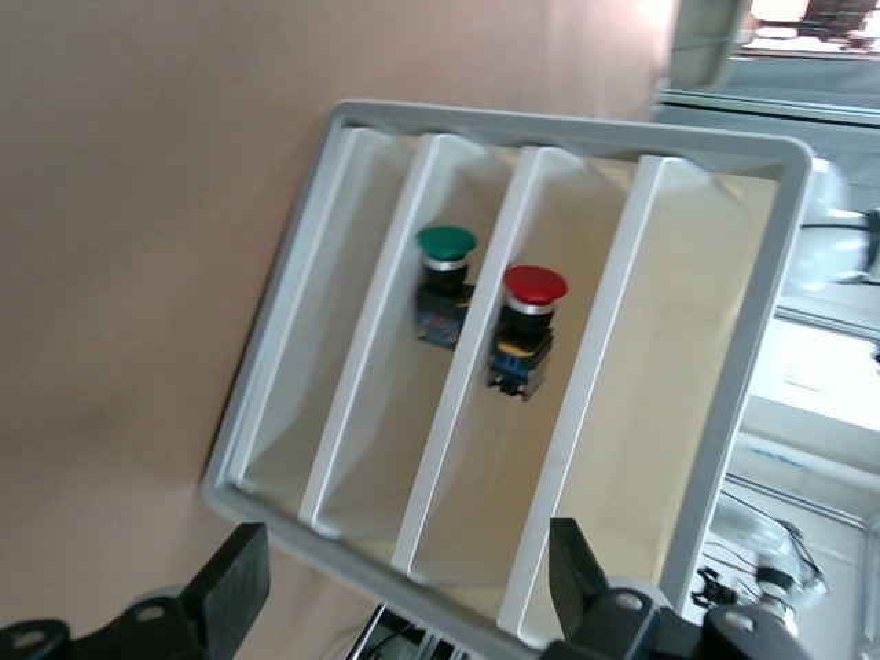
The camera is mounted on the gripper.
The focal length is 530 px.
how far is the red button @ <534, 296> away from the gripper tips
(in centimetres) 17.6 centimeters.
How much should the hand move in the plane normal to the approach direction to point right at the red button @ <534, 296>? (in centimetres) 6.2 centimeters right, then 7.2 centimeters up.
